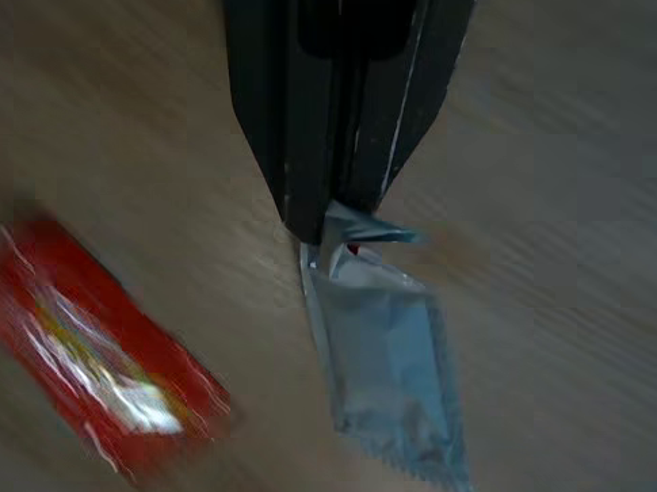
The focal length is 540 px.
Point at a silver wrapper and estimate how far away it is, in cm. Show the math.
Pixel: (388, 354)
Edge pixels: (324, 368), (446, 340)
Span in pixels = √((446 - 324)² + (368 - 340)²) = 125 px
True span ≈ 3.2 cm
Depth = focal length · true span / span in pixels = 540 · 3.2 / 125 = 13.8 cm
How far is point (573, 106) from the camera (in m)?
0.12
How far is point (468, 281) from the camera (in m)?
0.13
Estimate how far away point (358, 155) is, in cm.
7.7
